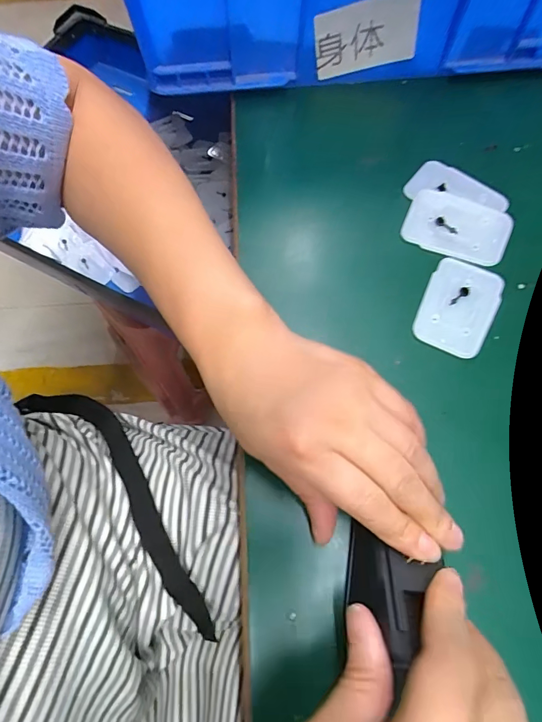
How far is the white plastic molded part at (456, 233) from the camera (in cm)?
28.8
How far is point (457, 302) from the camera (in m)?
0.265
